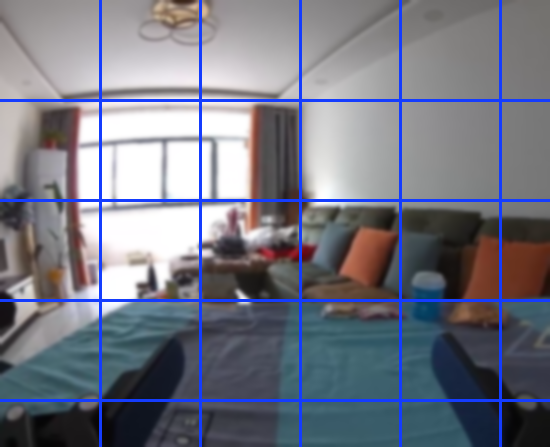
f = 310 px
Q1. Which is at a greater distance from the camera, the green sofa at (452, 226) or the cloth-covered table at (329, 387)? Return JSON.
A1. {"value": "green sofa"}

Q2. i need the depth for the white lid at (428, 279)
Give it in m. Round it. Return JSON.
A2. {"value_m": 0.5}

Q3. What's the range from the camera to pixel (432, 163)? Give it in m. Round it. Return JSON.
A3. {"value_m": 2.0}

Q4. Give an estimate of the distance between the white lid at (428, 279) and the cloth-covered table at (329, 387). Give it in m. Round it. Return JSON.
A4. {"value_m": 0.3}

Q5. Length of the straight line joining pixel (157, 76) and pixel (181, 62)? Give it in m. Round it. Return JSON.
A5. {"value_m": 0.4}

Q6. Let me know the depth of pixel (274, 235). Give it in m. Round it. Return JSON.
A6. {"value_m": 3.4}

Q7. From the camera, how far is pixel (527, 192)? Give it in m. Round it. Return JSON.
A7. {"value_m": 1.3}

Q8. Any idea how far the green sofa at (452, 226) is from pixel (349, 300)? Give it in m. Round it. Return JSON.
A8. {"value_m": 0.8}

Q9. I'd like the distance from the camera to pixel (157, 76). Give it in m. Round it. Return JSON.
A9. {"value_m": 3.0}

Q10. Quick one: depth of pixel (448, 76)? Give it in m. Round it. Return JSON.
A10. {"value_m": 1.8}

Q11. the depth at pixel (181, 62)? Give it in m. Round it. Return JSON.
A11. {"value_m": 2.7}

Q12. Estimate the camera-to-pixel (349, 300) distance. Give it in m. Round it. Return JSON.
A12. {"value_m": 1.6}

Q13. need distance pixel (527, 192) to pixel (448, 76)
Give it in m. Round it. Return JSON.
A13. {"value_m": 1.1}

